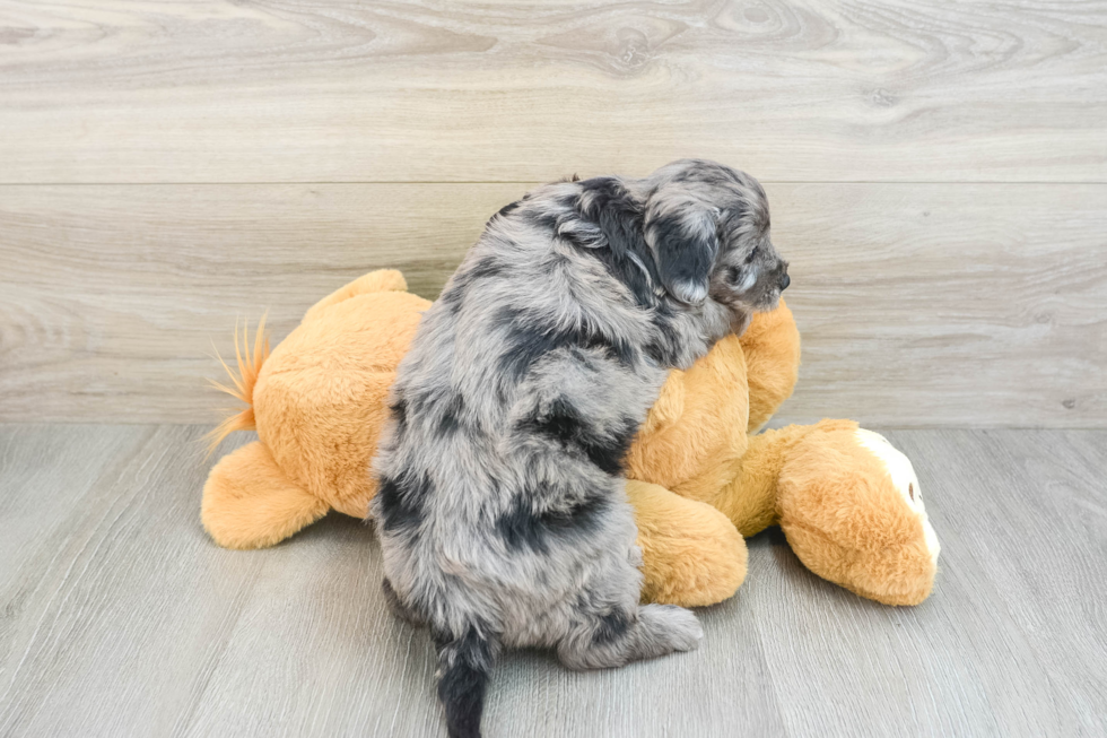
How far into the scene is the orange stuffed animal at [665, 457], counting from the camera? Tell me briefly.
0.669 m, roughly.
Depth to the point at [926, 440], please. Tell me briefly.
About 0.857 m.
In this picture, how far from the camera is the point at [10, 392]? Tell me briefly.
0.877 m, roughly.
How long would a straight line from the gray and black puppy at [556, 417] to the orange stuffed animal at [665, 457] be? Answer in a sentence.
That's roughly 0.097 m.
